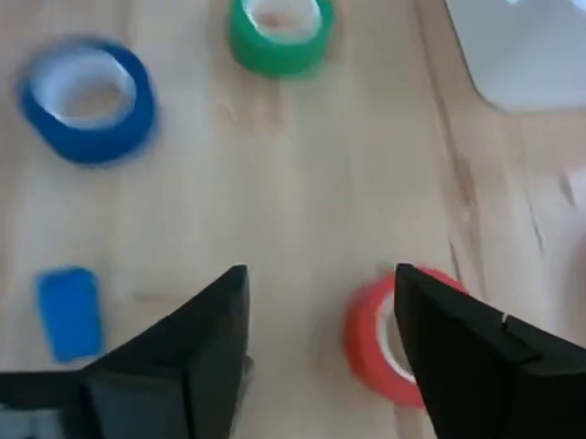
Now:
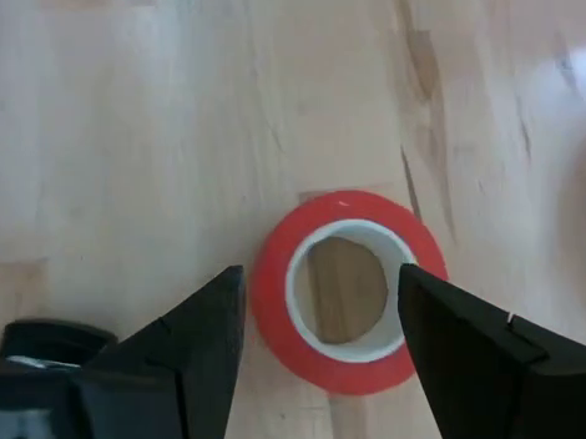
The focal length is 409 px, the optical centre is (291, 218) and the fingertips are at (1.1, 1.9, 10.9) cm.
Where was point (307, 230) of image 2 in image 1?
[386, 290]
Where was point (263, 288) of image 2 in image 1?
[359, 331]
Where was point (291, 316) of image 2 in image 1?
[382, 351]
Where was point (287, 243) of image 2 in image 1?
[377, 298]
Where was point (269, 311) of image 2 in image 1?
[365, 348]
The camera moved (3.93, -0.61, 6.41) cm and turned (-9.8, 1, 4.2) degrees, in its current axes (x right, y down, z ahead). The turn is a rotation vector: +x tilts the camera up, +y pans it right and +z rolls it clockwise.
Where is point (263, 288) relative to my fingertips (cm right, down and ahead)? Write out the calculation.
Same point in image 1: (359, 331)
Lens distortion: small
With the camera's turn undone = (359, 331) rotated by (9.8, -1, -4.2) degrees = (355, 253)
Shift in x = 355 - 263 = 92 px
Pixels from centre = 355 - 291 = 64 px
Depth = (focal length * move right - pixels from centre * move ahead) / shift = (409 * 3.93 - 64 * 6.41) / 92 = (1607.37 - 410.24) / 92 = 1197.13 / 92 = 13.0 cm
Right of the camera = (x - centre x) * depth / focal length = (263 - 291) * 13.0 / 409 = -0.9 cm
Down from the camera = (y - centre y) * depth / focal length = (288 - 218) * 13.0 / 409 = 2.2 cm
Offset = (right, down, depth) - fingertips = (-0.9, 2.2, 13.0) - (1.1, 1.9, 10.9) = (-2.0, 0.3, 2.1) cm
Would the fingertips close on that exact spot? no
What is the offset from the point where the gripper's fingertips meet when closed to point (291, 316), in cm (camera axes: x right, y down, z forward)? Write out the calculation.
Same point in image 1: (382, 351)
Lens distortion: small
With the camera's turn undone = (382, 351) rotated by (9.8, -1, -4.2) degrees = (378, 270)
Shift in x = 378 - 291 = 87 px
Pixels from centre = 378 - 291 = 87 px
Depth = (focal length * move right - pixels from centre * move ahead) / shift = (409 * 3.93 - 87 * 6.41) / 87 = (1607.37 - 557.67) / 87 = 1049.7 / 87 = 12.1 cm
Right of the camera = (x - centre x) * depth / focal length = (291 - 291) * 12.1 / 409 = 0.0 cm
Down from the camera = (y - centre y) * depth / focal length = (316 - 218) * 12.1 / 409 = 2.9 cm
Offset = (right, down, depth) - fingertips = (0.0, 2.9, 12.1) - (1.1, 1.9, 10.9) = (-1.1, 1.0, 1.2) cm
Would the fingertips close on that exact spot? maybe
